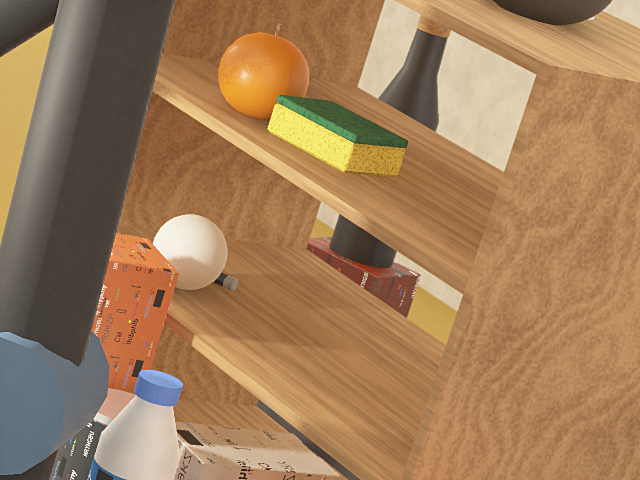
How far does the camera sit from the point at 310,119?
1810 mm

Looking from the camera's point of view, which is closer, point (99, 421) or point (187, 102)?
point (99, 421)

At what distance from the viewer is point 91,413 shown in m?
1.64

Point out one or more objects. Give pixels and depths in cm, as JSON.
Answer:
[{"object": "bottle", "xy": [142, 434], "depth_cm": 167.3}]

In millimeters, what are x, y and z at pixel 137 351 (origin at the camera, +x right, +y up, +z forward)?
(-129, -79, 1805)

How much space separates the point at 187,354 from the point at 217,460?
30.2 cm

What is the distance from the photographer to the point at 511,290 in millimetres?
1602

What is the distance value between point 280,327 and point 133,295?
0.516 ft

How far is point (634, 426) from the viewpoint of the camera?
1.71 meters

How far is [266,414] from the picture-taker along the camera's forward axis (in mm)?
2178

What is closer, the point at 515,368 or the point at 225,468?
the point at 515,368

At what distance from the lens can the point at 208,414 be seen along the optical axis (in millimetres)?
2131

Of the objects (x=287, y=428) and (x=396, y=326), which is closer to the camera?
(x=396, y=326)

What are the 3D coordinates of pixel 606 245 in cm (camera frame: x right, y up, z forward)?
(18.3, -0.4, 163.3)

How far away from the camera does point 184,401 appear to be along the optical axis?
2.14 meters

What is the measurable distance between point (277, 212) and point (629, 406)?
50.9 cm

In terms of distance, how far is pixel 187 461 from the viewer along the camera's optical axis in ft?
6.04

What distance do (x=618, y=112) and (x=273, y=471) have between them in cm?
42.2
